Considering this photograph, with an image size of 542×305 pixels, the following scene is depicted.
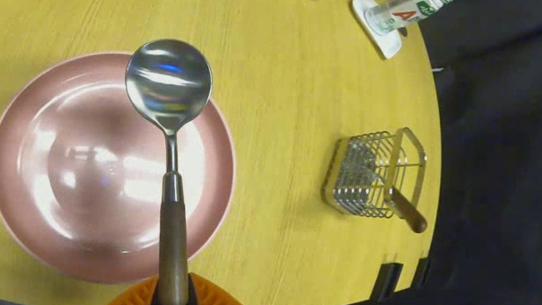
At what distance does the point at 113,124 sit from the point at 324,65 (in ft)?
1.031

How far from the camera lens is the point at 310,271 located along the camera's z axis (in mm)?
354

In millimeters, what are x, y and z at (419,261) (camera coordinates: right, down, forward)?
(362, 265, 570)

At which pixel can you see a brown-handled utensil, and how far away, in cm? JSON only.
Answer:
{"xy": [407, 210], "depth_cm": 25.3}

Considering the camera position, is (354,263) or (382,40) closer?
(354,263)

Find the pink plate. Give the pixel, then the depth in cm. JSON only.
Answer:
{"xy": [64, 189], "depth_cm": 18.8}

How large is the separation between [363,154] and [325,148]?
54 millimetres

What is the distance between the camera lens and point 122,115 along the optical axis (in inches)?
8.83

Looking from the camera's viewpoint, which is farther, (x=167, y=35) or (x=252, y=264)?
(x=252, y=264)

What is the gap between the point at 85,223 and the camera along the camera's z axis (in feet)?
0.643

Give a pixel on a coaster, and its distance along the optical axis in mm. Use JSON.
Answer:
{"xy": [386, 44], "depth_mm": 551}

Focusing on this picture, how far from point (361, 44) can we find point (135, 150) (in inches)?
18.08

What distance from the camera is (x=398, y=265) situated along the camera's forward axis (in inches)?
18.69

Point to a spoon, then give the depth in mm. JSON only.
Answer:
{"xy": [169, 91], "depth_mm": 139}

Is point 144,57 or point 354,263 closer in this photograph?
point 144,57

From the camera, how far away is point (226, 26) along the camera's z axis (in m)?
0.320

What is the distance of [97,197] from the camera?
0.205 metres

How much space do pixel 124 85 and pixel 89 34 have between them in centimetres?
7.7

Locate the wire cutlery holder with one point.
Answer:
[376,174]

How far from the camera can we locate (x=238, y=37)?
1.074ft

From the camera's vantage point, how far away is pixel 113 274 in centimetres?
19.0

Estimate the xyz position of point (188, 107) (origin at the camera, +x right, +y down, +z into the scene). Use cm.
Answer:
(-4.1, -2.7, 14.5)
